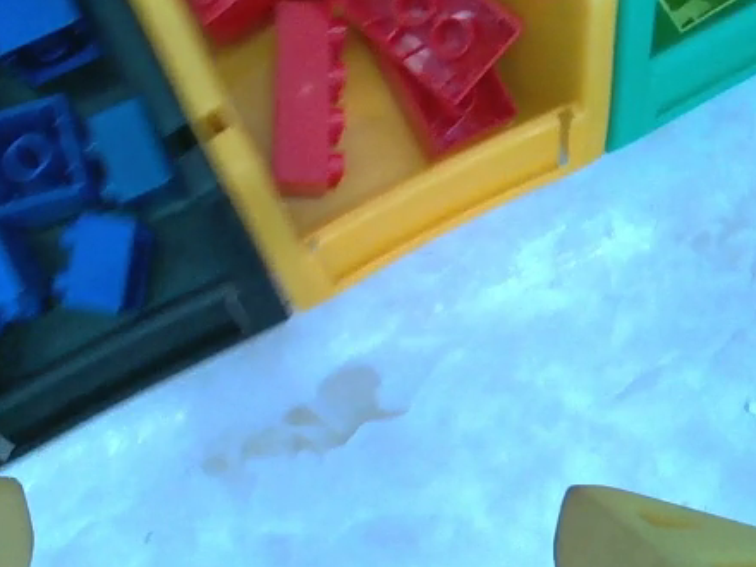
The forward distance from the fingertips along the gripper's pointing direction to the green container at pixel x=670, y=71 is 6 inches.
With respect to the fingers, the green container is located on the right.
